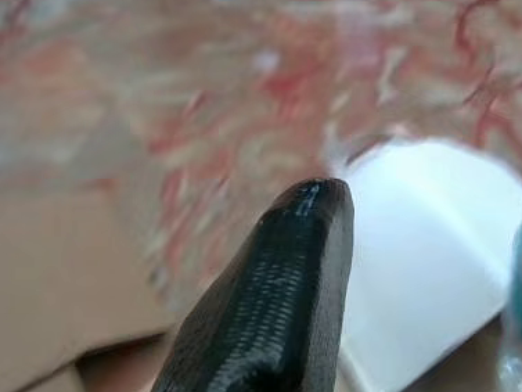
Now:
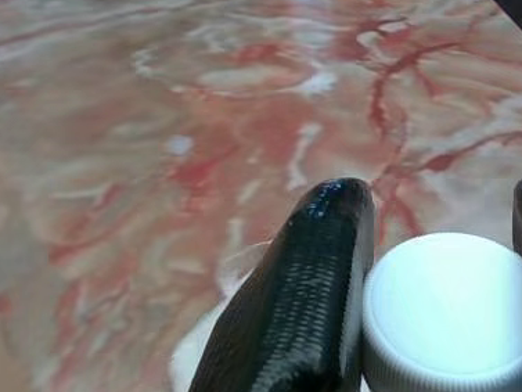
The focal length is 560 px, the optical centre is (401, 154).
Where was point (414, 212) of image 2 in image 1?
[513, 124]
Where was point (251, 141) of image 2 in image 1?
[337, 61]
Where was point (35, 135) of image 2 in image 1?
[122, 50]
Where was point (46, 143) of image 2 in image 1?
[133, 57]
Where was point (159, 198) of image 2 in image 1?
[251, 105]
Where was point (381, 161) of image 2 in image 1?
[472, 80]
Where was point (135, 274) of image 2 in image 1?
[234, 166]
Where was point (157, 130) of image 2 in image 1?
[241, 49]
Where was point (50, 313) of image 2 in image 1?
[155, 195]
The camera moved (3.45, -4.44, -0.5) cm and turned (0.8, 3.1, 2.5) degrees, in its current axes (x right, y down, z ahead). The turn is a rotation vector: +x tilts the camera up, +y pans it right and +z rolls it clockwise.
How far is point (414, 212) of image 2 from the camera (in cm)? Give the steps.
In image 1: (513, 124)
Lens distortion: small
Without the rotation = (513, 124) rotated by (-0.8, -3.1, -2.5) degrees = (481, 128)
Disparity in y = 128 - 212 = -84 px
Pixels from centre = 128 - 154 = -26 px
Depth = (focal length · move down - pixels from centre · move ahead) / disparity = (560 · (-4.44) - (-26) · (-0.5)) / (-84) = (-2486.4 - 13) / (-84) = -2499.4 / (-84) = 29.8 cm
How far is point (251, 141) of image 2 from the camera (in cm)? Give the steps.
In image 1: (337, 61)
Lens distortion: small
Without the rotation = (337, 61) rotated by (-0.8, -3.1, -2.5) degrees = (302, 72)
Disparity in y = 72 - 141 = -69 px
Pixels from centre = 72 - 154 = -82 px
Depth = (focal length · move down - pixels from centre · move ahead) / disparity = (560 · (-4.44) - (-82) · (-0.5)) / (-69) = (-2486.4 - 41) / (-69) = -2527.4 / (-69) = 36.6 cm
